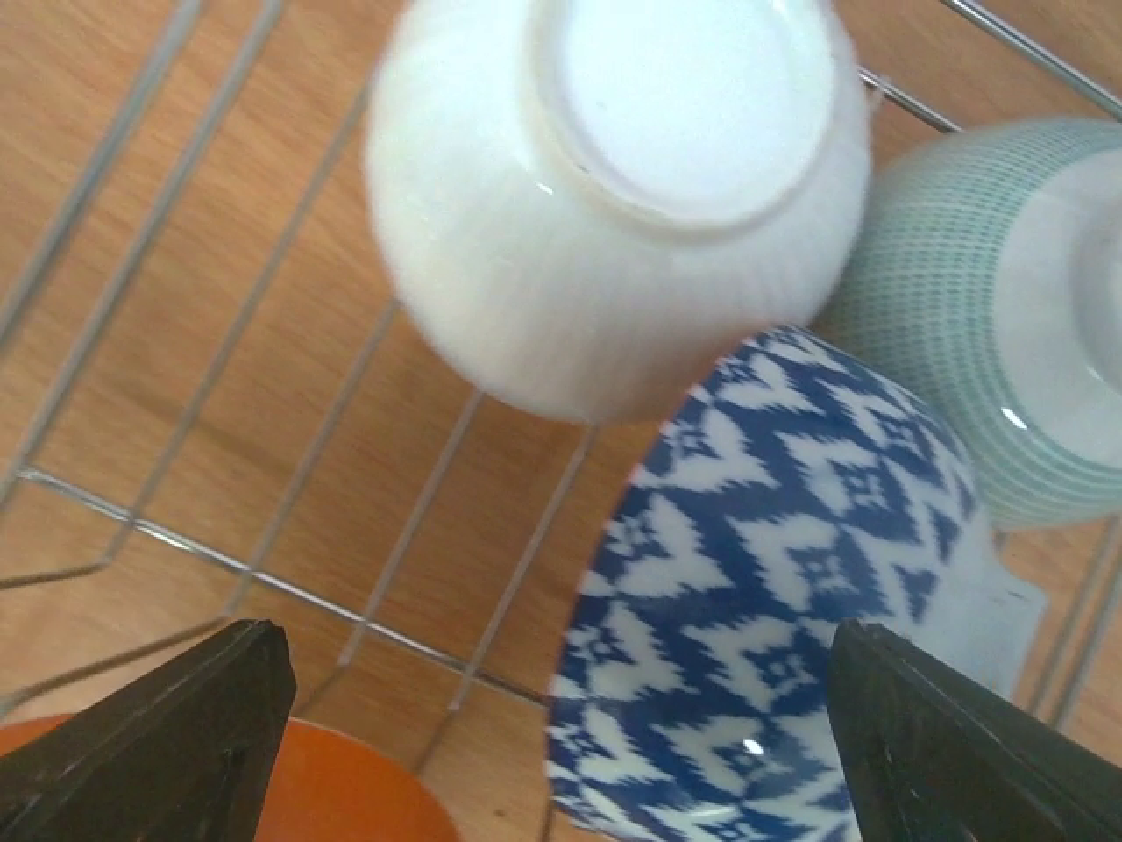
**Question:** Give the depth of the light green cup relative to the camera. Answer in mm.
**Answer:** 150 millimeters

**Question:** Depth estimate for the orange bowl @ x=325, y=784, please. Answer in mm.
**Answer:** 105 millimeters

